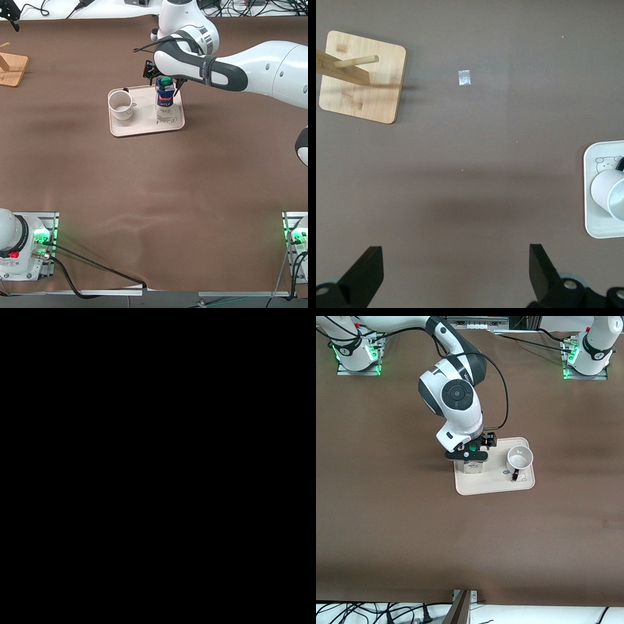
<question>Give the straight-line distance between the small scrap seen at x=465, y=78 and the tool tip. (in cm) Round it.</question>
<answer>about 41 cm</answer>
